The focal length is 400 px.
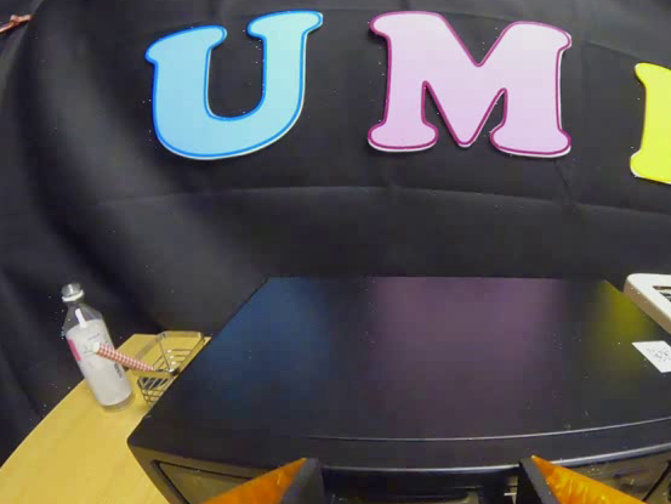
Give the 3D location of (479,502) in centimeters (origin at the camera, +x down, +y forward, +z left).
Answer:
(11.5, 12.2, -5.4)

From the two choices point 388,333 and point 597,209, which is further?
point 597,209

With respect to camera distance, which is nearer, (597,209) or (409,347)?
(409,347)

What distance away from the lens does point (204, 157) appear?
26.04 inches

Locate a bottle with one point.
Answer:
(97,347)

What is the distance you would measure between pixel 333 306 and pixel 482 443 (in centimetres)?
16.3

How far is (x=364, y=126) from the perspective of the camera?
0.639 meters

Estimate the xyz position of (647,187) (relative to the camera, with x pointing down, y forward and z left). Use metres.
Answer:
(-0.179, 0.612, -0.607)

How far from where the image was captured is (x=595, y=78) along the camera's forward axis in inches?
22.37

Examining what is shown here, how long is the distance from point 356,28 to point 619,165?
56.6 cm

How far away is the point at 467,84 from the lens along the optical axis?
1.976 ft

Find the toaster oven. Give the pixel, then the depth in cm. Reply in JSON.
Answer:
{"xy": [444, 378], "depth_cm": 18.3}

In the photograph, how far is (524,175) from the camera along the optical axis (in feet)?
2.084

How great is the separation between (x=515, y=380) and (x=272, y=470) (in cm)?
12.7

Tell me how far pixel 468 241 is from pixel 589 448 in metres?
0.581

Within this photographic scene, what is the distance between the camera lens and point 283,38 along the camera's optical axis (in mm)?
604

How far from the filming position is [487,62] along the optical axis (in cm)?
58.6

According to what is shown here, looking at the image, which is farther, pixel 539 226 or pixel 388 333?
pixel 539 226

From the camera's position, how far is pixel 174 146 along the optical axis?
2.155 ft
